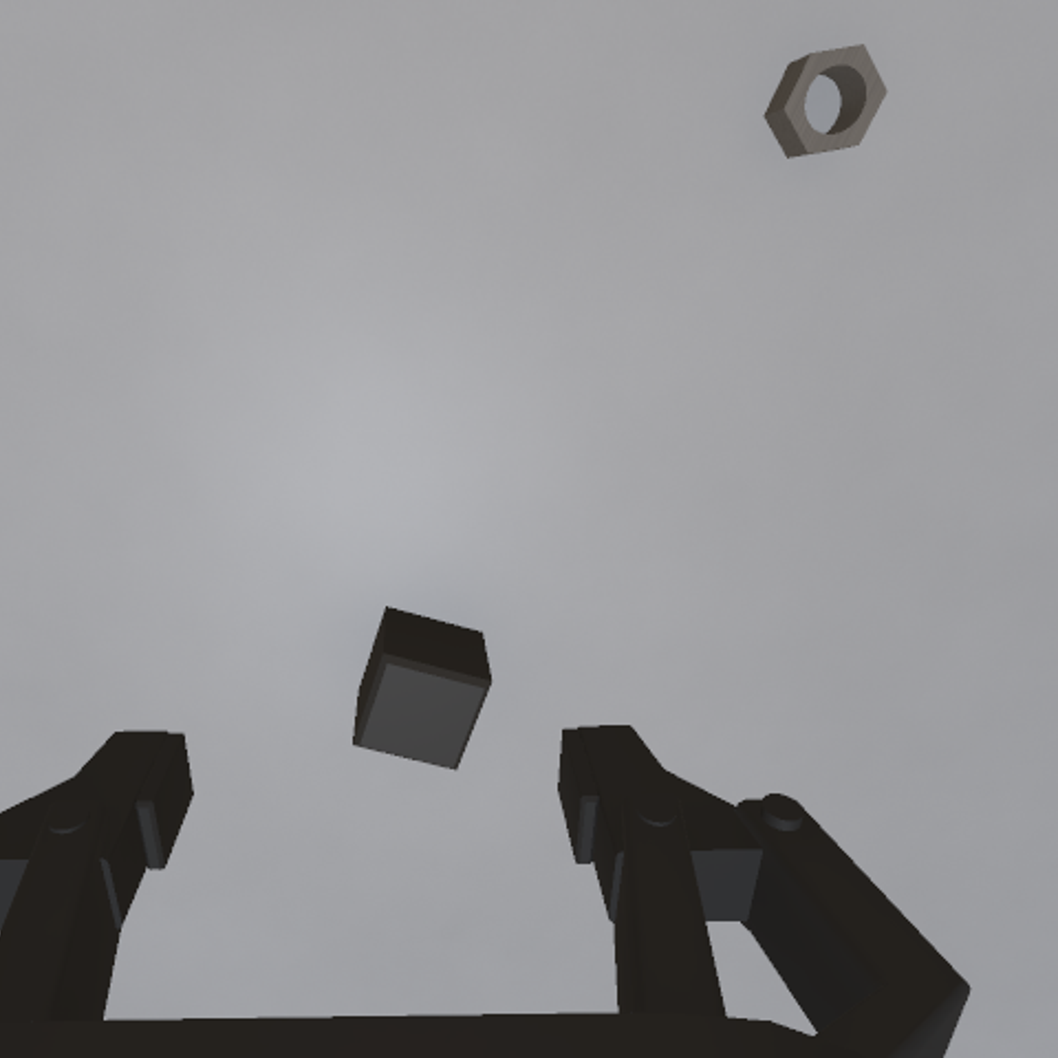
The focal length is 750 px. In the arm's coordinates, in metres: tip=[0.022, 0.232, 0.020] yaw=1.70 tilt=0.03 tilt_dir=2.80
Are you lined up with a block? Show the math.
Block: at (422, 688)
Where the gripper would land: (386, 569)
Error right in the image ≈ 0.007 m
Error up in the image ≈ -0.017 m
Image right, in the arm's axes = (cos(yaw), sin(yaw)) = (cos(1.70), sin(1.70)) = (-0.129, 0.992)
Image up, in the arm's axes = (-sin(yaw), cos(yaw)) = (-0.992, -0.129)
Move = error right * image right + error up * image up = 0.007 * (-0.129, 0.992) + (-0.017) * (-0.992, -0.129) = (0.016, 0.009) m
Goal = tip + move = (0.022, 0.232) + (0.016, 0.009) = (0.038, 0.241) m
Distance to move = sqrt(0.016^2 + 0.009^2) = 0.018 m
Lined up (within 0.02 m)? 0.018 < 0.02, so yes
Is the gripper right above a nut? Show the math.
Nut: at (854, 100)
Where the gripper would land: (386, 569)
Error right in the image ≈ 0.088 m
Error up in the image ≈ 0.094 m
Image right, in the arm's axes = (cos(yaw), sin(yaw)) = (cos(1.70), sin(1.70)) = (-0.129, 0.992)
Image up, in the arm's axes = (-sin(yaw), cos(yaw)) = (-0.992, -0.129)
Move = error right * image right + error up * image up = 0.088 * (-0.129, 0.992) + 0.094 * (-0.992, -0.129) = (-0.105, 0.075) m
Goal = tip + move = (0.022, 0.232) + (-0.105, 0.075) = (-0.083, 0.307) m
Distance to move = sqrt((-0.105)^2 + 0.075^2) = 0.129 m
Lined up (within 0.02 m)? 0.129 >= 0.02, so no
